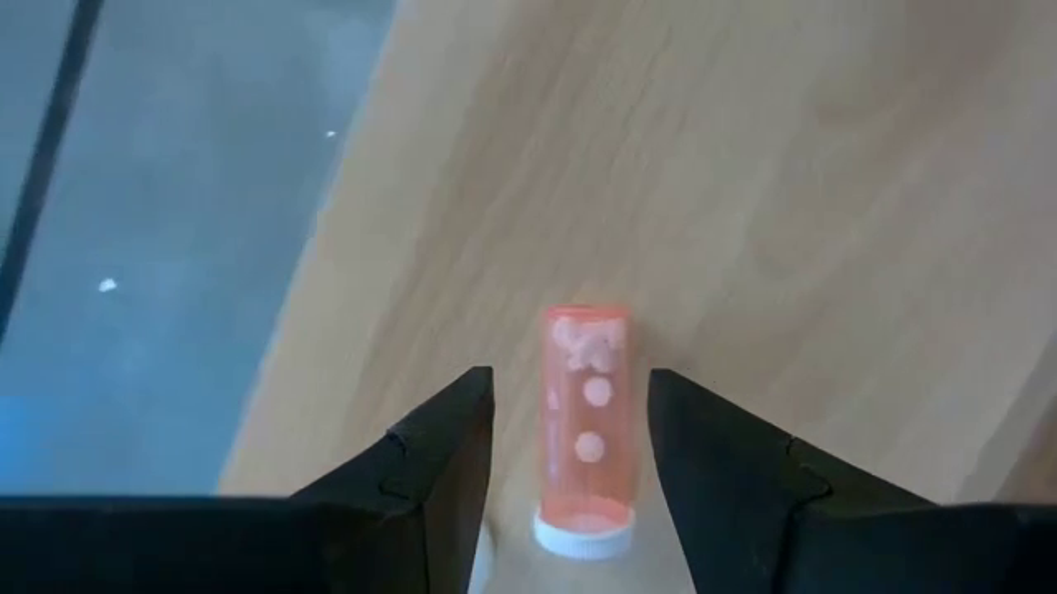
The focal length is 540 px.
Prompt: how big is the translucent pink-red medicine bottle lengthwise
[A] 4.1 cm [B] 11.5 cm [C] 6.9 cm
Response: [C]

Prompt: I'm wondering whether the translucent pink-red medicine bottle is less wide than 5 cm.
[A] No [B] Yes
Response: [B]

